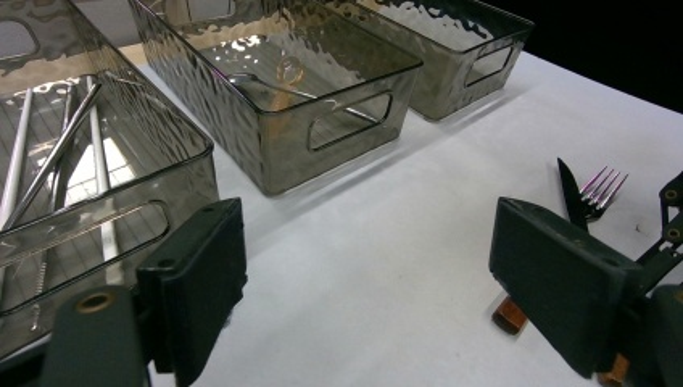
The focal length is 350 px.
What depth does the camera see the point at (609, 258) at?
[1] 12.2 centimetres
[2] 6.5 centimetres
2

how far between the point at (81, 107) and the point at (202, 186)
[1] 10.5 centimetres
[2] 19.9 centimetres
2

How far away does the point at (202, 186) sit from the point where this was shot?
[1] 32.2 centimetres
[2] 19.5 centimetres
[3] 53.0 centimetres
2

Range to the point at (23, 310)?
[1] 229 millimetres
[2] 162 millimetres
2

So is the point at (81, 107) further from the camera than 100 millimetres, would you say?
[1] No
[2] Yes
2

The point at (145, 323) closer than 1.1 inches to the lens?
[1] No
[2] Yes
1

